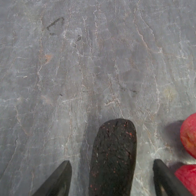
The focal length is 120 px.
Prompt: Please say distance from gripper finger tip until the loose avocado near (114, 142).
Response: approx. 2.5 cm

